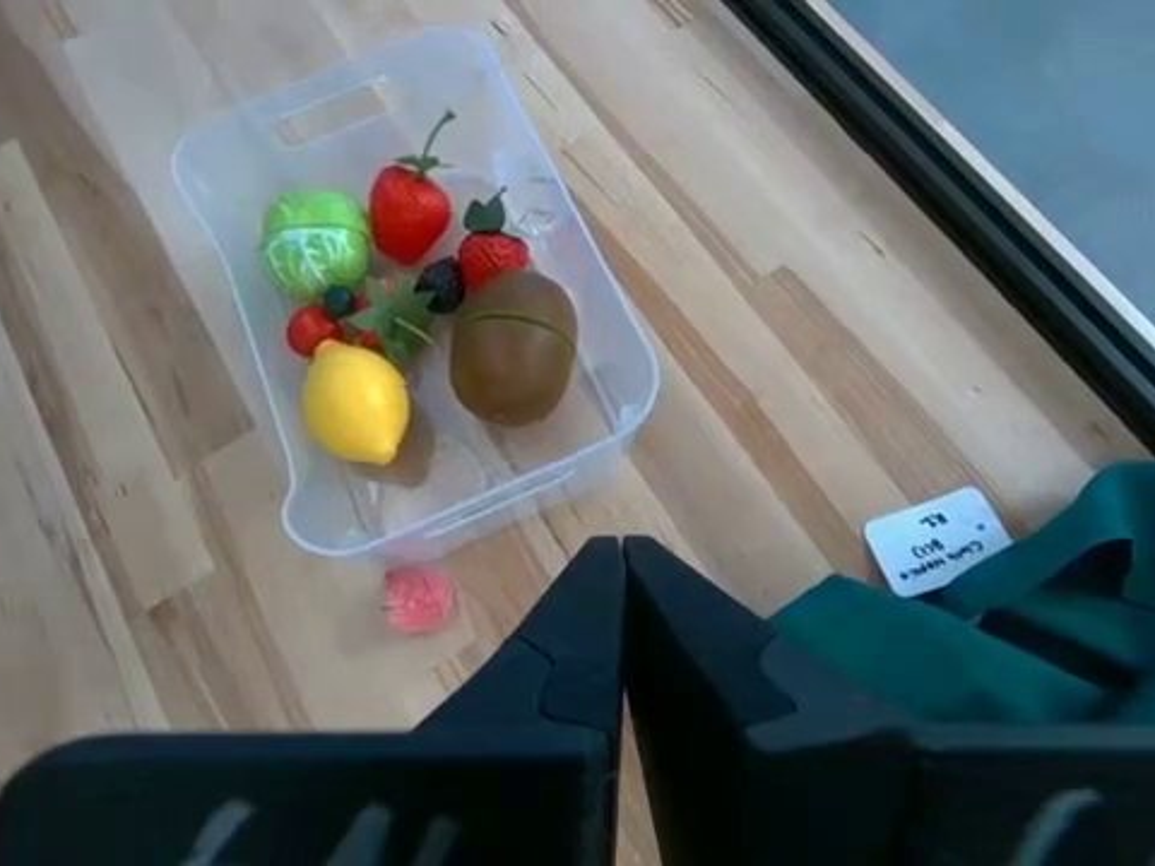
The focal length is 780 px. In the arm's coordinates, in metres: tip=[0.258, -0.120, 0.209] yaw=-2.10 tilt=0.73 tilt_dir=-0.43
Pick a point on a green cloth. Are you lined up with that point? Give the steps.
Green cloth: pixel (1117, 600)
Spot straight below the gripper: (618, 678)
Gap right in the picture: about 0.203 m
Gap up in the picture: about 0.029 m
Picture right, in the arm's axes = (cos(yaw), sin(yaw)) = (cos(-2.10), sin(-2.10)) = (-0.505, -0.863)
Picture up, in the arm's axes = (-sin(yaw), cos(yaw)) = (0.863, -0.505)
Move = gap right * picture right + gap up * picture up = 0.203 * (-0.505, -0.863) + 0.029 * (0.863, -0.505) = (-0.077, -0.190) m
New position = tip + move = (0.258, -0.120) + (-0.077, -0.190) = (0.181, -0.310) m
Length of the move = sqrt((-0.077)^2 + (-0.190)^2) = 0.205 m
Lined up (within 0.02 m)? 0.205 >= 0.02, so no
